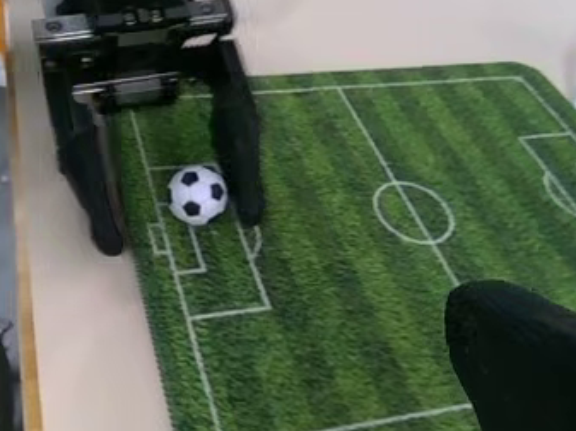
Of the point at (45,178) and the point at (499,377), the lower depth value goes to the point at (499,377).
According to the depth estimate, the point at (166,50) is 27.0 cm from the camera.
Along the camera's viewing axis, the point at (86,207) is 25.0 cm out.
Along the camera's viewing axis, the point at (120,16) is 25.0 cm out.
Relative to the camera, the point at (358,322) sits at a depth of 25.4 cm.
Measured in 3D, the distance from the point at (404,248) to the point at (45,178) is 15.3 cm.
